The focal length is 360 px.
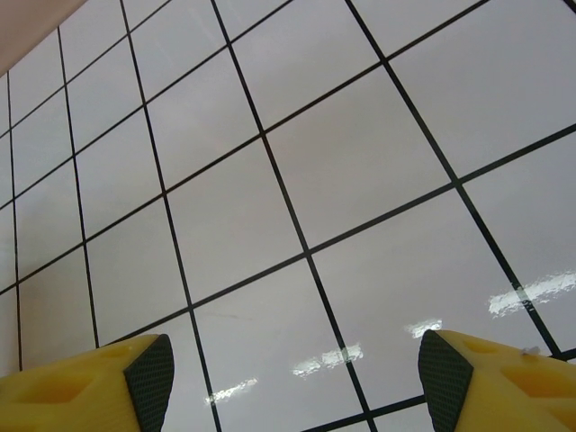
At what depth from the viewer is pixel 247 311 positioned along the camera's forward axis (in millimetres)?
243

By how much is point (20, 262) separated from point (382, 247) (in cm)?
36.6

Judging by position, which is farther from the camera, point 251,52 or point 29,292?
point 29,292

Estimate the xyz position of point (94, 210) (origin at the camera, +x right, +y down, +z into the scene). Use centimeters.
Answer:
(-18.1, -0.9, 33.2)

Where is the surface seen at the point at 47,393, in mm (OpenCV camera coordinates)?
(-46, 33, 67)

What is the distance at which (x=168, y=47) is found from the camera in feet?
1.11

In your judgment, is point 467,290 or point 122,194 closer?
point 467,290

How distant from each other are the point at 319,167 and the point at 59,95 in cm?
33.8

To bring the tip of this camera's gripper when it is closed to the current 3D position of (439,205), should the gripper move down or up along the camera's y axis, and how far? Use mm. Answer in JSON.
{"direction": "up", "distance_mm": 43}

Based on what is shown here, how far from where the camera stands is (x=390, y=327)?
20.4cm

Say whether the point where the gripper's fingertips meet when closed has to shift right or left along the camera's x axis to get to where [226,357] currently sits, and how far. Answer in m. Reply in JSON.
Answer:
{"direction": "left", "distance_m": 0.044}

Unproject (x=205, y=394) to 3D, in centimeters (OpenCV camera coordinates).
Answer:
(-5.6, 12.0, 24.2)

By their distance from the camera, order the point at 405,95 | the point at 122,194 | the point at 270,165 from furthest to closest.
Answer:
the point at 122,194 → the point at 270,165 → the point at 405,95

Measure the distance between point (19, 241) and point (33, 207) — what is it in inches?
1.53

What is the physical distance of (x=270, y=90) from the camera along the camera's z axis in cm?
27.7

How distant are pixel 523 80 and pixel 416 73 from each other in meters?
0.06

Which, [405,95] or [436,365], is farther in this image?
[405,95]

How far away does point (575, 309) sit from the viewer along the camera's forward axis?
17.1 centimetres

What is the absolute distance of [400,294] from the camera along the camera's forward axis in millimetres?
205

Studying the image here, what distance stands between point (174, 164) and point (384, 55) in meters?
0.19

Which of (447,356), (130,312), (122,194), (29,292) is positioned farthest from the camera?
(29,292)

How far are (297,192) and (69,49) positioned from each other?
0.36 meters

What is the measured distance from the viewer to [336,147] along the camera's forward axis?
24.3 cm

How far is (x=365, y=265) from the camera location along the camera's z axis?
217 mm

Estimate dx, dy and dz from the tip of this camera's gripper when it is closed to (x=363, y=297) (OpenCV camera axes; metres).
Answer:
(0.043, 0.012, 0.121)

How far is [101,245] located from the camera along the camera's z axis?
31.8cm

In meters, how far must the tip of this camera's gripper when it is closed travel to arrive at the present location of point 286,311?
0.14
